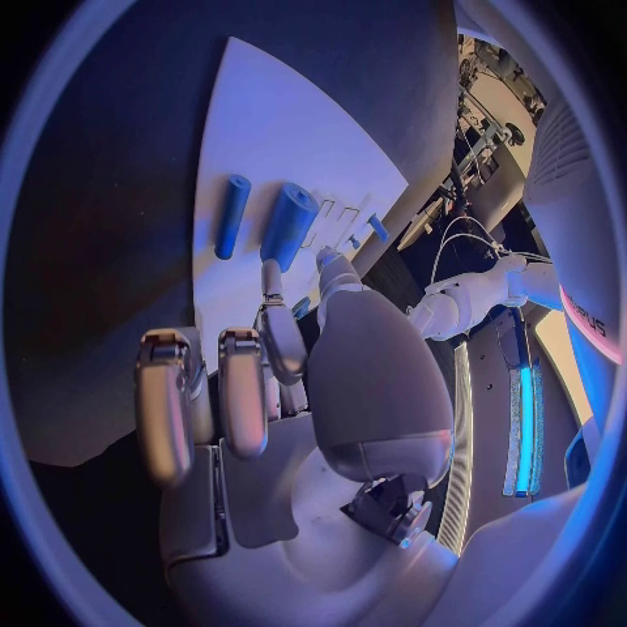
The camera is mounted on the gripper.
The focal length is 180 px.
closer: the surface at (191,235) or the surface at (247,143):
The surface at (247,143)
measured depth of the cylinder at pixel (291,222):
126 millimeters
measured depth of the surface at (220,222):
106 millimeters
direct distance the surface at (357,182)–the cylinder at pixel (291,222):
124 millimeters
